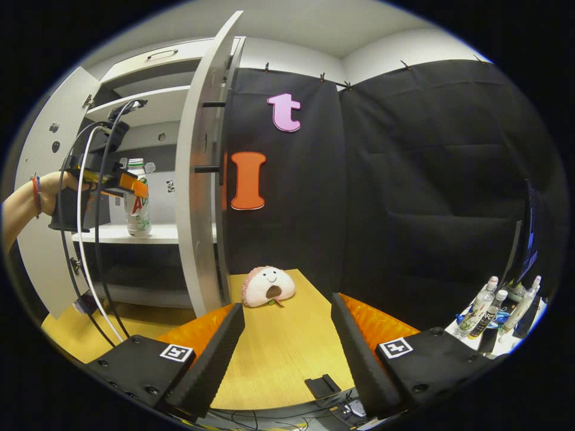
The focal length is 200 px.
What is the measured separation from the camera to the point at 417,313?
69.3 centimetres

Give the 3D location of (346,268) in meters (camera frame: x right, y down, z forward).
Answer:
(0.351, 0.353, 1.055)

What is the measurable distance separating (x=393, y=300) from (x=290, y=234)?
27.55 inches

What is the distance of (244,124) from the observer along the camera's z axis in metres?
0.837

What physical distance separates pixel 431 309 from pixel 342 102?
4.763ft

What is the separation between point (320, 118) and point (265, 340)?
121.0 cm

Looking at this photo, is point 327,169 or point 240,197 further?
point 327,169

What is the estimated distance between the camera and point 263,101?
2.814 feet

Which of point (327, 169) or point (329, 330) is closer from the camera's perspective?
point (329, 330)

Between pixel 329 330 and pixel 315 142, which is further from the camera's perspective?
pixel 315 142

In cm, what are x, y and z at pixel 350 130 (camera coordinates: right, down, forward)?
(38.0, -57.9, 99.8)

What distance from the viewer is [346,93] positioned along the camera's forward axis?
974mm

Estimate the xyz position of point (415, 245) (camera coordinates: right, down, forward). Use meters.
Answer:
(0.610, 0.155, 0.756)

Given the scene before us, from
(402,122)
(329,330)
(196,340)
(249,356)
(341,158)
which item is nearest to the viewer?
(196,340)

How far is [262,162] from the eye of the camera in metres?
0.876

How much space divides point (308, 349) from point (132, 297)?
56.8 cm

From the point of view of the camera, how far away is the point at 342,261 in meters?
1.082

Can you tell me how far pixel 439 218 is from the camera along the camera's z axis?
0.662 m

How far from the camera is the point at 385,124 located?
82.6cm

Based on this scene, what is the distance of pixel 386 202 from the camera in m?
0.874

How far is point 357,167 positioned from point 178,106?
921mm

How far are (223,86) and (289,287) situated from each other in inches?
31.37

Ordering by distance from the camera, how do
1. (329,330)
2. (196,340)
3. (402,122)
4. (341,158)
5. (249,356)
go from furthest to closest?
(341,158) → (402,122) → (329,330) → (249,356) → (196,340)
